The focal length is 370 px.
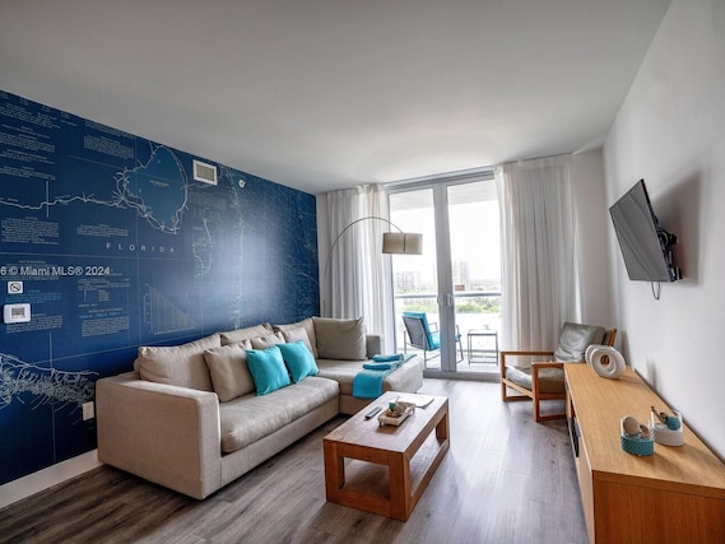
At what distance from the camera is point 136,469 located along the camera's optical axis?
8.28 ft

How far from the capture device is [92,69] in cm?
219

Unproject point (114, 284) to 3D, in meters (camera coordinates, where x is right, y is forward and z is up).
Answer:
(-1.96, 2.92, -0.10)

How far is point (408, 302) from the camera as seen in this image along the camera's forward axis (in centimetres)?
519

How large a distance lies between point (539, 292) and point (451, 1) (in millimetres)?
3296

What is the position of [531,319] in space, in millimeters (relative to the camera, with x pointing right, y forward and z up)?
(1910, 4273, -532)

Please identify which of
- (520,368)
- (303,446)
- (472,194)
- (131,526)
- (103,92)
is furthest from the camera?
(472,194)

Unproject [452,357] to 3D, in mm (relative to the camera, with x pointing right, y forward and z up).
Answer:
(1163, 4864, -1102)

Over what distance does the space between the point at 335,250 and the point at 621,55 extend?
12.3ft

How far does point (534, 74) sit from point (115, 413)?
3663 millimetres

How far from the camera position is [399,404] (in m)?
2.62

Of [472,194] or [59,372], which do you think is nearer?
[59,372]

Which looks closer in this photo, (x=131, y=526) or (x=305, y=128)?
(x=131, y=526)

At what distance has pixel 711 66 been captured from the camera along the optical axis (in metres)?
1.55

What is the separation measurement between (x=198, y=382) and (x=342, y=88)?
2.46 m

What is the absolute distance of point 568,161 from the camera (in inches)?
163

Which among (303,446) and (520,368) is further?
(520,368)

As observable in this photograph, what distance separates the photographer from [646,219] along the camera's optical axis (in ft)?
6.48

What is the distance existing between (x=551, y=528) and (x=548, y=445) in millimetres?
1031

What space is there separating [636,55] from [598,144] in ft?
5.74

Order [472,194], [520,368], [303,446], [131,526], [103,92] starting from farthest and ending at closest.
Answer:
1. [472,194]
2. [520,368]
3. [303,446]
4. [103,92]
5. [131,526]

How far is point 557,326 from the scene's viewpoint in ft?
13.7

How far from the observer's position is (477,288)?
15.7 ft
